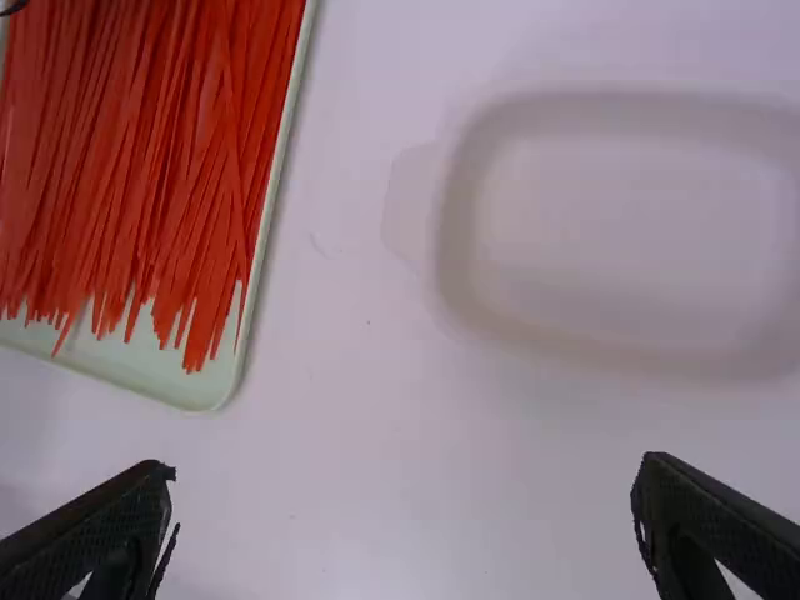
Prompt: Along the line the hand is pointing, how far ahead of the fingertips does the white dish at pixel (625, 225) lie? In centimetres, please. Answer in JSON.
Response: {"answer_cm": 18.5}

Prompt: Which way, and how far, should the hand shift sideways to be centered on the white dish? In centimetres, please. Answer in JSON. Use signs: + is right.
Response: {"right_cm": 11.9}

